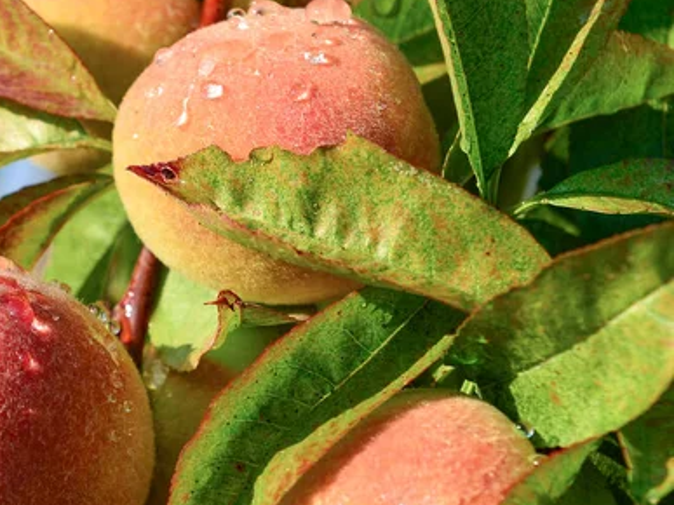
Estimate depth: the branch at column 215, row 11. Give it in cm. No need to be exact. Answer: 44 cm
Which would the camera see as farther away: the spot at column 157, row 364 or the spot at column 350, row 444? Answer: the spot at column 157, row 364
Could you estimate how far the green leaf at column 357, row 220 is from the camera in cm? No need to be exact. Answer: 34 cm
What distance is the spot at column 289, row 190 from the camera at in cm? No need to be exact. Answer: 34 cm
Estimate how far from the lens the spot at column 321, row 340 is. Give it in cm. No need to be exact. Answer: 35 cm
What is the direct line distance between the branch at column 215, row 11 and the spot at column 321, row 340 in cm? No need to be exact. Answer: 12 cm
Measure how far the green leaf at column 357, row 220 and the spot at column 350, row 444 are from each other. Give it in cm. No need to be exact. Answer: 4 cm
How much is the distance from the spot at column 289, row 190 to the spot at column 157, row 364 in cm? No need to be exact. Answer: 8 cm
